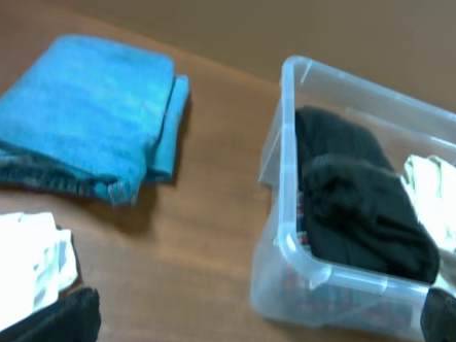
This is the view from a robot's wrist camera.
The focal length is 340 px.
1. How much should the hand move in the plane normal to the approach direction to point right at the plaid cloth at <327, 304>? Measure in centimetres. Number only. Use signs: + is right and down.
[5.4, 13.7]
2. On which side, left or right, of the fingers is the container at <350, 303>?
right
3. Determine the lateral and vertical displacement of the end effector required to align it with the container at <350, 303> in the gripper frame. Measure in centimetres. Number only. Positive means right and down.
[7.1, 13.2]
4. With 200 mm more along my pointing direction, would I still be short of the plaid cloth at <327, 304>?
No
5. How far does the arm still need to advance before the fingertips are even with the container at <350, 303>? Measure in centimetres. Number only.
13.1
